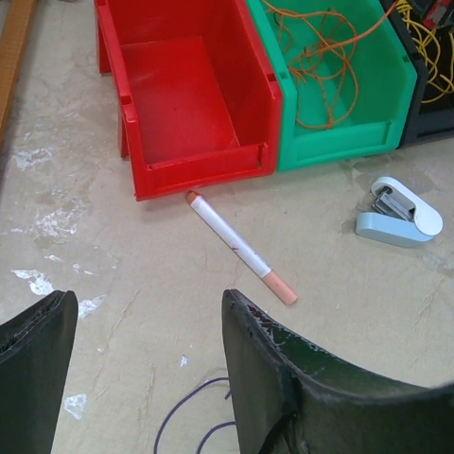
Estimate how much forward motion is left before the fingertips come level with the white-and-pink marker. Give it in meters. 0.127
hmm, the white-and-pink marker... left of my hand or right? right
Identify whether the red plastic bin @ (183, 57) is left or right of the gripper in the image. right
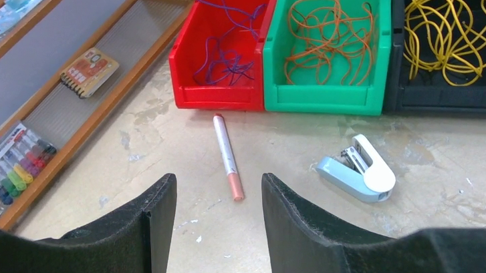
Estimate how much forward motion is left before the fingertips come level with the white stapler. Give it in meters. 0.066
hmm, the white stapler... left of my hand or right? right
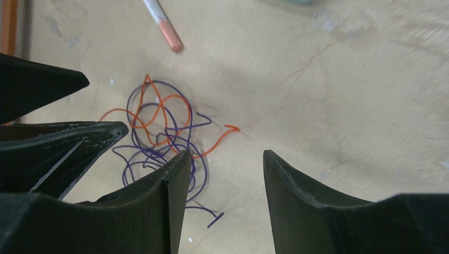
Estimate how much forward motion is left before the fingertips come level with the white-and-pink marker. Give it in meters. 0.139
hmm, the white-and-pink marker... left of my hand or right? left
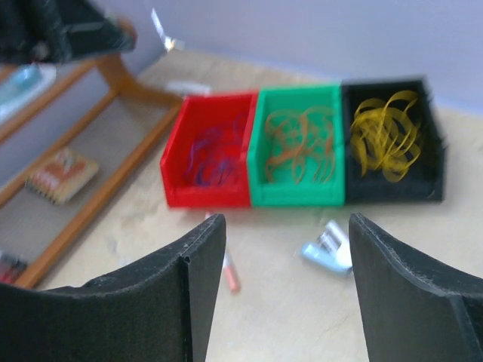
Estimate how much forward motion is left before the fingertips come level with the black bin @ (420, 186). Give it in meters. 0.169
hmm, the black bin... left of my hand or right? right
